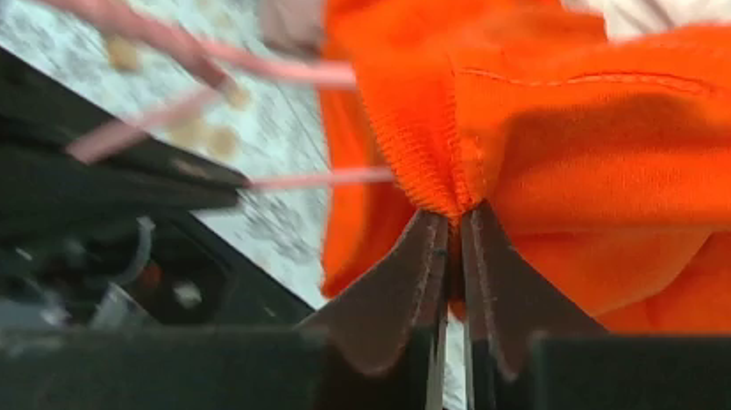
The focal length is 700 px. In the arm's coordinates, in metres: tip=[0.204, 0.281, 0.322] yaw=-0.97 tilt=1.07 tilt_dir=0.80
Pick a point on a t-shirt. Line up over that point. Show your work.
T-shirt: at (691, 136)
Going straight down, the gripper lands at: (630, 231)
Gap right in the picture ≈ 0.047 m
Gap up in the picture ≈ 0.020 m
Picture right, in the arm's axes = (cos(yaw), sin(yaw)) = (cos(-0.97), sin(-0.97)) = (0.565, -0.825)
Picture up, in the arm's axes = (-sin(yaw), cos(yaw)) = (0.825, 0.565)
Move = gap right * picture right + gap up * picture up = 0.047 * (0.565, -0.825) + 0.020 * (0.825, 0.565) = (0.043, -0.027) m
New position = tip + move = (0.204, 0.281) + (0.043, -0.027) = (0.247, 0.254) m
Length of the move = sqrt(0.043^2 + (-0.027)^2) = 0.051 m
Lined up to begin with (within 0.02 m)? 0.051 >= 0.02, so no
